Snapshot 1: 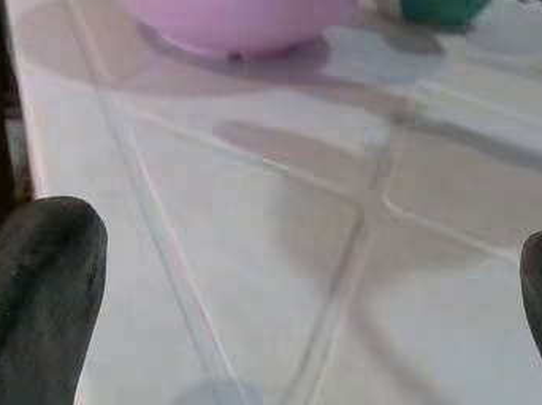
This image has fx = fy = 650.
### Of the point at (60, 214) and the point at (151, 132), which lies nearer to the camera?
The point at (60, 214).

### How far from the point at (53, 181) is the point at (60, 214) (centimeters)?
12.7 cm.

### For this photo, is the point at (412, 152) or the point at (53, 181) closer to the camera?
The point at (53, 181).

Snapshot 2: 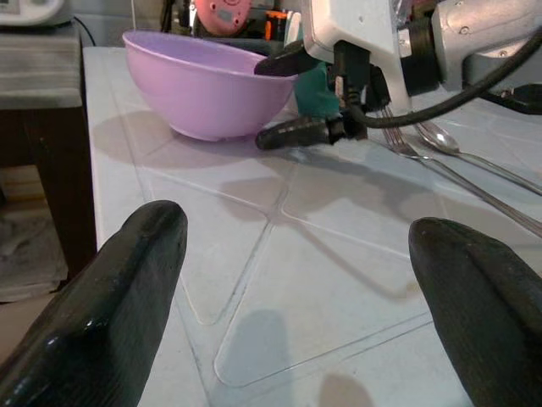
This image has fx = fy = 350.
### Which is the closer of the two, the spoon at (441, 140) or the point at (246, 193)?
The point at (246, 193).

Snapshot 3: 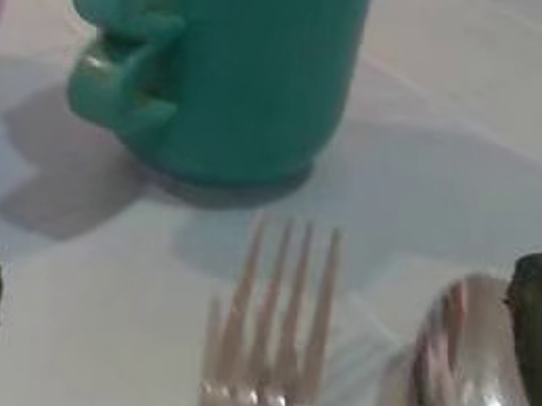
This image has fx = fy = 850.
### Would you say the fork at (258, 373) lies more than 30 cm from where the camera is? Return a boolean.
False

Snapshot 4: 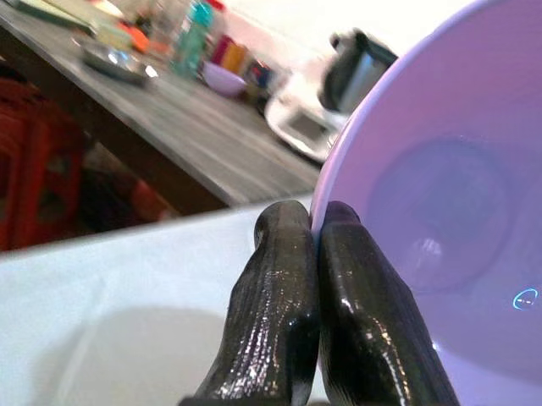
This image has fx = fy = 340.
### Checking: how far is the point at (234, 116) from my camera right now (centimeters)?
85.6 cm.

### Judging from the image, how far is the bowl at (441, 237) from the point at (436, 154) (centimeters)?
3.5 cm.

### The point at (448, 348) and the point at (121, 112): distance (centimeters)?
53.1 cm.

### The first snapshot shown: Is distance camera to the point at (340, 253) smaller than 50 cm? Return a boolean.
True

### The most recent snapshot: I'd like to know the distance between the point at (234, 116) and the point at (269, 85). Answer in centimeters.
29.8 cm.

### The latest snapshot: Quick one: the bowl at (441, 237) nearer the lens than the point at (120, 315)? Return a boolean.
True

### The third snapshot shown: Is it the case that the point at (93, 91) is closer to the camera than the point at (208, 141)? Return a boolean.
True

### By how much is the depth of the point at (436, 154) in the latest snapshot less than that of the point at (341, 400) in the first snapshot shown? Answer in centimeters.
2.2 cm.

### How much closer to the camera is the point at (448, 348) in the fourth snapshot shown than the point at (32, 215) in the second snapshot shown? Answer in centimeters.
76.9 cm.

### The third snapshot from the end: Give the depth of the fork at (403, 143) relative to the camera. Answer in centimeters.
34.5 cm.

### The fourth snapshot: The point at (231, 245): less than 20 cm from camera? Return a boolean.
False

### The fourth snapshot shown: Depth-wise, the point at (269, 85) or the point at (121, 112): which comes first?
The point at (121, 112).

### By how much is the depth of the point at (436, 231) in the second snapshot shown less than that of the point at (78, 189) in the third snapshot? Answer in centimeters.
16.2 cm.

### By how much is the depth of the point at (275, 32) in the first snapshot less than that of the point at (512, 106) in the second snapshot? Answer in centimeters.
30.5 cm.

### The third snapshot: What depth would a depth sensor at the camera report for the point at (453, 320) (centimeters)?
18.7 cm.

